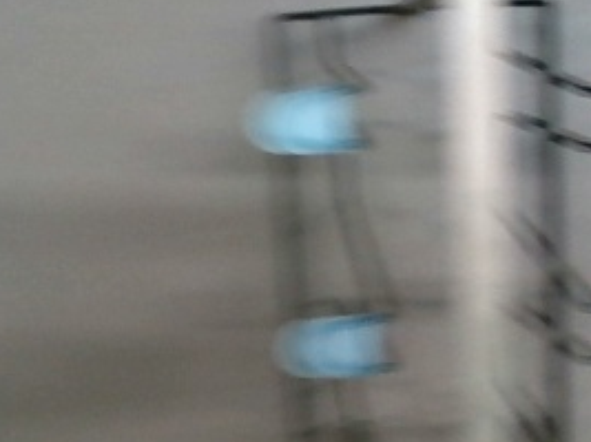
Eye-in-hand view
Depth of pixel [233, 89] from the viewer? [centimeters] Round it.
I'd estimate 41 centimeters.
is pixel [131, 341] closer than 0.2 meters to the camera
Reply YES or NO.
NO
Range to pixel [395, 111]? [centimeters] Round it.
Close to 41 centimeters.
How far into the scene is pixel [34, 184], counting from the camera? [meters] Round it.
Pixel [34, 184] sits about 0.42 meters away.
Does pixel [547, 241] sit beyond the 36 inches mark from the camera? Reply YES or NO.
NO
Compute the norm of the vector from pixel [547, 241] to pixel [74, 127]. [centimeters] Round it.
I'd say 24 centimeters.
